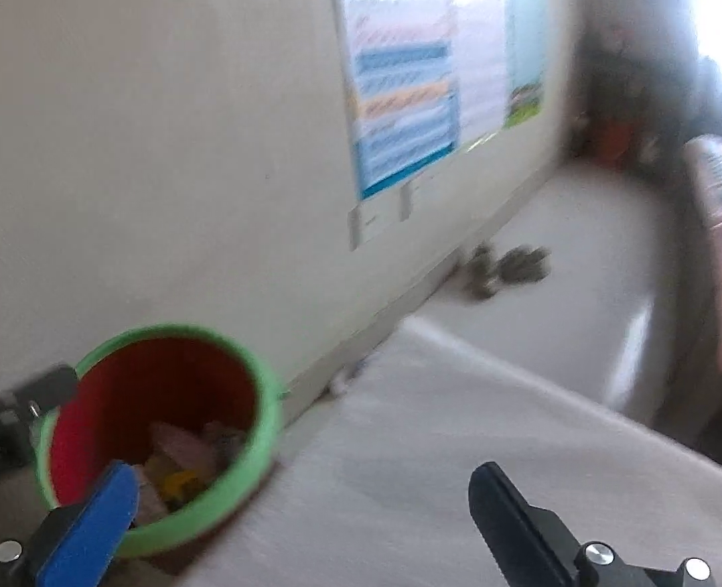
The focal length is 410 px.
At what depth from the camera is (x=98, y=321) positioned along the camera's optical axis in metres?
0.45

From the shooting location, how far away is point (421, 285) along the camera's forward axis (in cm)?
111.2

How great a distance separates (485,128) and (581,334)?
2.096 feet

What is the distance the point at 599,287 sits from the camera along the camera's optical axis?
3.890ft

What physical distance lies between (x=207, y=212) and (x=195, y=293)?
0.12 metres

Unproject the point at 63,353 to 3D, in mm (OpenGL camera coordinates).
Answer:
(-369, -63, -414)

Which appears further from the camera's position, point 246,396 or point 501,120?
point 501,120

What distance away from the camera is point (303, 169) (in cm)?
64.2

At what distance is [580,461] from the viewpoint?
29.4 centimetres

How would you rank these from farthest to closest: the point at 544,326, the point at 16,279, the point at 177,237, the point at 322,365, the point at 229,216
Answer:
the point at 544,326 → the point at 322,365 → the point at 229,216 → the point at 177,237 → the point at 16,279

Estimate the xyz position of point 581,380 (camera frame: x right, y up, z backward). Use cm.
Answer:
(55.5, -19.3, -90.8)

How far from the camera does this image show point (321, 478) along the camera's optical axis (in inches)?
11.68

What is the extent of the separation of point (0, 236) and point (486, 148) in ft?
3.93

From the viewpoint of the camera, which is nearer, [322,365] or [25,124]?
[25,124]

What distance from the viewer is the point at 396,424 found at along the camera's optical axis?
335 millimetres

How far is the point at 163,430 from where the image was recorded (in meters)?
0.41

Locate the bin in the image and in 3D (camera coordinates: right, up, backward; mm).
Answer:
[169,384], at (-219, -101, -429)

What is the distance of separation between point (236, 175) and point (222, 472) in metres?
0.39
